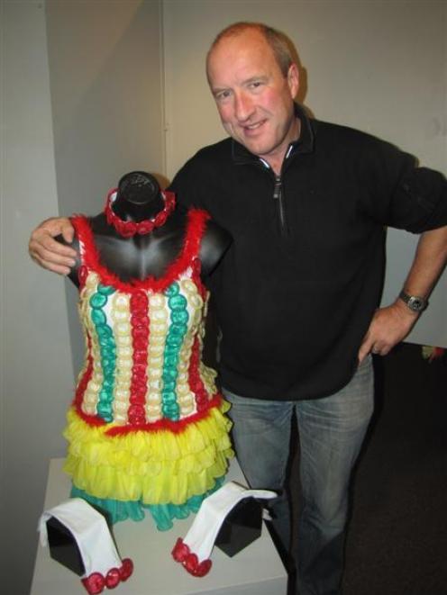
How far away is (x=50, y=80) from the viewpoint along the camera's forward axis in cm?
112

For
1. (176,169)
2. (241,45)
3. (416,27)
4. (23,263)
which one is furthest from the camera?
(176,169)

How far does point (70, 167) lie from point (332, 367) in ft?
2.99

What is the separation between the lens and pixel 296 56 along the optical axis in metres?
1.79

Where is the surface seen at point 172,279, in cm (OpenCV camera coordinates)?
(-10, -4, 91)

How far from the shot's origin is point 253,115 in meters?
0.98

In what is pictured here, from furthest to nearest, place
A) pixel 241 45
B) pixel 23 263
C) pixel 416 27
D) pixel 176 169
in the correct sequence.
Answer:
1. pixel 176 169
2. pixel 416 27
3. pixel 23 263
4. pixel 241 45

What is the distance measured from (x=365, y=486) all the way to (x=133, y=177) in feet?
6.42

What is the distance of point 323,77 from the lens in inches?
71.2

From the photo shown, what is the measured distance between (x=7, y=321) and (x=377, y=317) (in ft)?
3.44

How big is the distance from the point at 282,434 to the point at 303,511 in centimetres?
29

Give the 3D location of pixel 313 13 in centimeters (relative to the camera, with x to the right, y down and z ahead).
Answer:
(35, -111, 175)

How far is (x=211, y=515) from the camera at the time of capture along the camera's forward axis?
0.91 m

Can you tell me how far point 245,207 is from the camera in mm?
1098

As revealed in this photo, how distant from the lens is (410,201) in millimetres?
1124

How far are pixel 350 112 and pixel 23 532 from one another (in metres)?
1.95

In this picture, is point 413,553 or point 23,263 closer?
point 23,263

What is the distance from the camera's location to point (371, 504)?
6.79 ft

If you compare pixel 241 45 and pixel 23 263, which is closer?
pixel 241 45

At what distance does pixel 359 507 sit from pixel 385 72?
1.86m

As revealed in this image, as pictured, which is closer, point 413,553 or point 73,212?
point 73,212

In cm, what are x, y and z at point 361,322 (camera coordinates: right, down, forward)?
(37, 7, 121)

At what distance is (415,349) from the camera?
3395 millimetres
